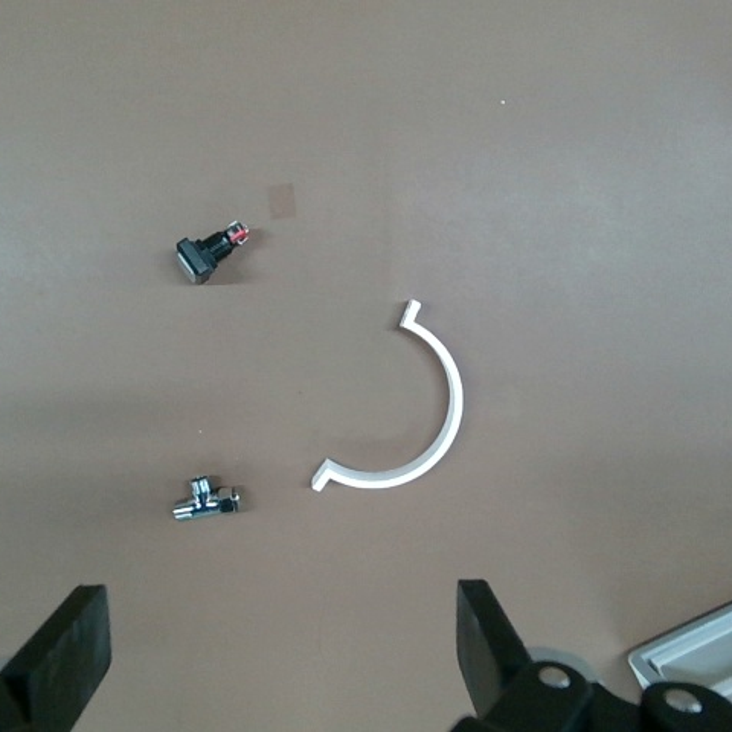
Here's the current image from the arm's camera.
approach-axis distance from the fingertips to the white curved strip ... 0.38m.
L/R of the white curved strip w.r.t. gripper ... Right.
